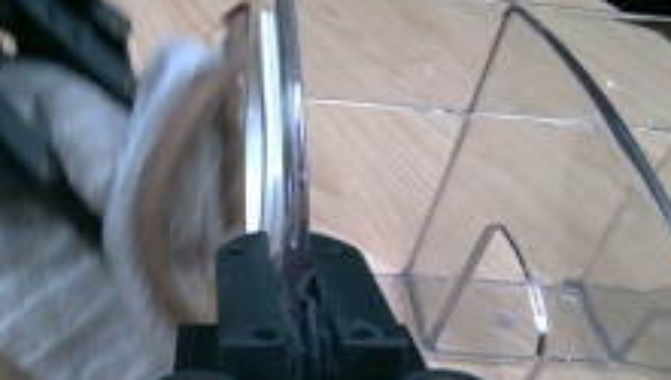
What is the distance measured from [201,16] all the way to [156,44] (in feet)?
0.17

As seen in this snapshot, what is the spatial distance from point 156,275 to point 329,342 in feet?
0.37

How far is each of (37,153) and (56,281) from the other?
5.1 centimetres

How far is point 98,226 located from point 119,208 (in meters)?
0.03

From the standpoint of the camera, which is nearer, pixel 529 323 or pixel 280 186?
pixel 280 186

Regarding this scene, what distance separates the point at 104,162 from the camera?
0.19 metres

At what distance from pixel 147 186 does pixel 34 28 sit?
6.8 centimetres

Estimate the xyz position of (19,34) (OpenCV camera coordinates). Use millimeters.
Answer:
(-99, -49, 199)

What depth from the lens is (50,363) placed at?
20.5 cm

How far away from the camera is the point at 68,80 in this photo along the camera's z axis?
200mm

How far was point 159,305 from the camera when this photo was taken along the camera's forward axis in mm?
188

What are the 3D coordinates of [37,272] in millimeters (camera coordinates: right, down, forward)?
(-101, 28, 210)

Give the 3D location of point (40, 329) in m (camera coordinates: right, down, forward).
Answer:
(-0.099, 0.047, 0.207)

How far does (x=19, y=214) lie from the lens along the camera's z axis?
20.5 centimetres

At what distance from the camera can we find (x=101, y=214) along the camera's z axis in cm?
19.7

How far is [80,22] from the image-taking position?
208 millimetres

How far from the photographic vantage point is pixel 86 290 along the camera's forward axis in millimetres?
212

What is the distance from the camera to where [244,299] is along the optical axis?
8.7 cm

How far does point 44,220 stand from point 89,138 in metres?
0.04
